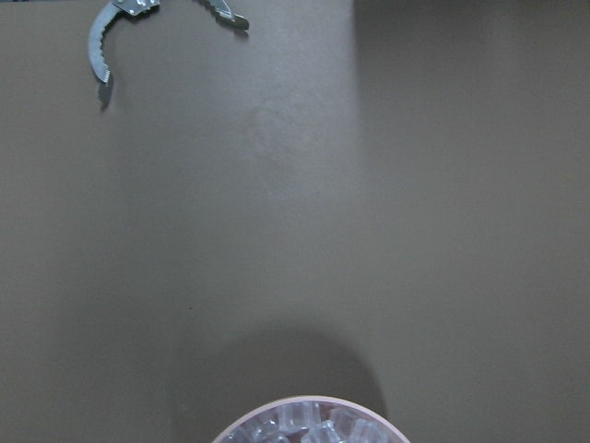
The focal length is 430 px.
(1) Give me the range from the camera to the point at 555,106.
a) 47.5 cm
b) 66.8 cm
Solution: a) 47.5 cm
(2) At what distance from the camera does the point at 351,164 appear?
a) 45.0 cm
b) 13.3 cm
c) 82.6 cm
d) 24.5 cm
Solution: a) 45.0 cm
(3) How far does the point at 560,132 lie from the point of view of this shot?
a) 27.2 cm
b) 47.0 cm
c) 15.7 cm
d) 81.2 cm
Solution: b) 47.0 cm
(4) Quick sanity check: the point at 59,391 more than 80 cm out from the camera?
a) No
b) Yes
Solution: a) No
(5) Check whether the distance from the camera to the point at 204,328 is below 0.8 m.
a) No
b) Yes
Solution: b) Yes
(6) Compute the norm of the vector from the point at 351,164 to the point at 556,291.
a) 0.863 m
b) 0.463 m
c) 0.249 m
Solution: c) 0.249 m
